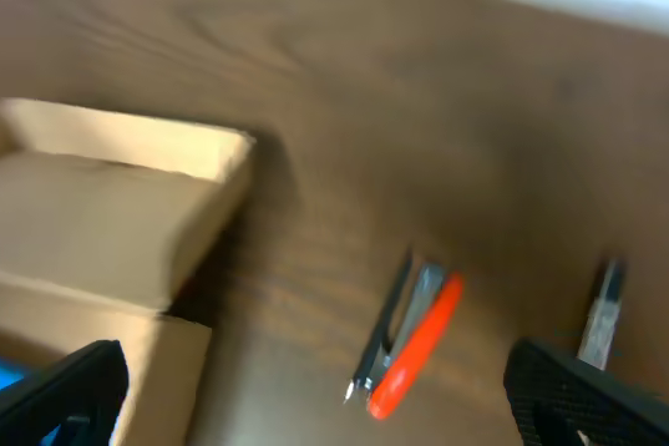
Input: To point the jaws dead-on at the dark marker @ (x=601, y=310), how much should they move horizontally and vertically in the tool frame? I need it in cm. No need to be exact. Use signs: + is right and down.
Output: 19, 9
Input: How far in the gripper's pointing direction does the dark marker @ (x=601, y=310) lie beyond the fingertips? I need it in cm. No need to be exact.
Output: 14
